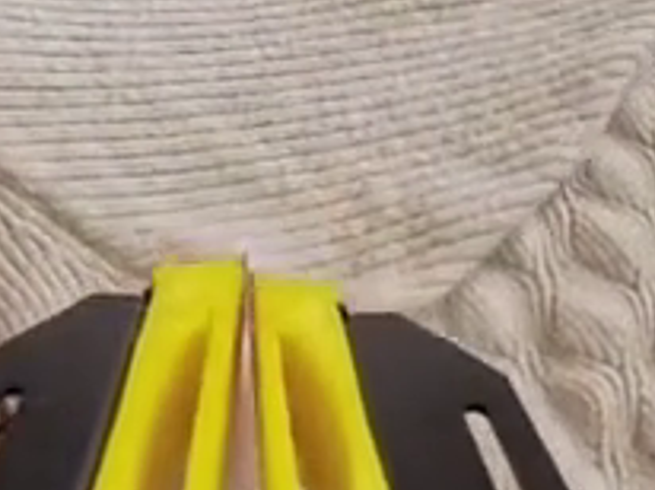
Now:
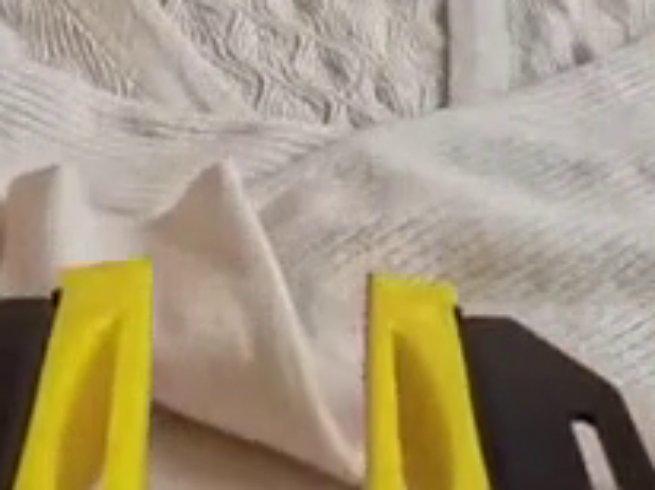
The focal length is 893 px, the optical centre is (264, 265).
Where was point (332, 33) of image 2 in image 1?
out of view
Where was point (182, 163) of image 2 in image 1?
out of view
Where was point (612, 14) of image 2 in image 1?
out of view
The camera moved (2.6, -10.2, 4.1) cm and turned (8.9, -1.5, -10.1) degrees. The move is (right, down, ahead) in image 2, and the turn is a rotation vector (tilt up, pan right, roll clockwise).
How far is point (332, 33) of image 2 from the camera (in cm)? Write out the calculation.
Same point in image 1: out of view, so can't triangulate
Depth by eye ≈ 34.9 cm
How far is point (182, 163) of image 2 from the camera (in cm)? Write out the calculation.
Same point in image 1: out of view, so can't triangulate
Depth by eye ≈ 28.7 cm
